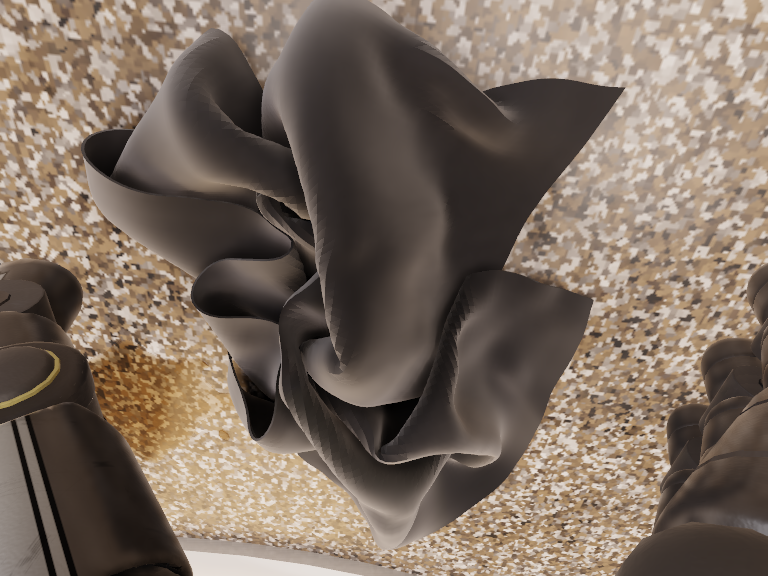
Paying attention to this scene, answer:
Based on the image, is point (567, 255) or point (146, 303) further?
point (146, 303)

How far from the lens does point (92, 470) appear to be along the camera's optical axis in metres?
0.072

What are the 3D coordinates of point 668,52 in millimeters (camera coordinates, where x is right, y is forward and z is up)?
(131, 191, 109)

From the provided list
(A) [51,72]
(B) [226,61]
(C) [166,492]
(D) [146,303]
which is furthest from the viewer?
(C) [166,492]

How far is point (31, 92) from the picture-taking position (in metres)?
0.216

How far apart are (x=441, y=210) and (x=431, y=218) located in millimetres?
17

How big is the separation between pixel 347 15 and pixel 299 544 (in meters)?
0.431

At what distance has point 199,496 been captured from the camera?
37.2 cm

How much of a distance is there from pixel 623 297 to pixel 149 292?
0.985 feet

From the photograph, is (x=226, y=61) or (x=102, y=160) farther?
(x=102, y=160)

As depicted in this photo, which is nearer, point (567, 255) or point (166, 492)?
point (567, 255)

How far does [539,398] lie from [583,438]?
59mm

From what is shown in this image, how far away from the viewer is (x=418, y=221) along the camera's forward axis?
197mm

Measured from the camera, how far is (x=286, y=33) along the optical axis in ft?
0.645

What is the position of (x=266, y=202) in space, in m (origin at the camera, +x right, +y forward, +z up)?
(-0.058, 0.204, 0.042)

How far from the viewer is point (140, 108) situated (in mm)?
217

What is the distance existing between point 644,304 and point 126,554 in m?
0.277

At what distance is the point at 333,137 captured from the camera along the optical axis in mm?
158

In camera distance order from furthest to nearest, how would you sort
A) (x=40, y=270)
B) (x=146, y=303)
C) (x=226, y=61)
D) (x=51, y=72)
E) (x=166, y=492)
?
1. (x=166, y=492)
2. (x=146, y=303)
3. (x=51, y=72)
4. (x=226, y=61)
5. (x=40, y=270)

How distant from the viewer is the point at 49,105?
21.9 centimetres

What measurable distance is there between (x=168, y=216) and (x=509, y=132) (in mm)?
175

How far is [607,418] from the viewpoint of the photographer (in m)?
0.299

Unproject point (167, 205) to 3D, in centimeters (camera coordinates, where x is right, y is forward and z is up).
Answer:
(-10.9, 20.8, 4.1)
